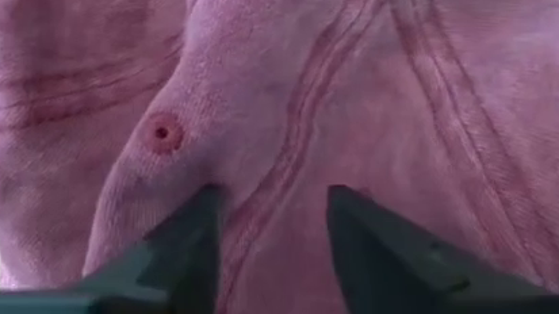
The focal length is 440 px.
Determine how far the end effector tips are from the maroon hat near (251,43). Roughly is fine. 4 cm
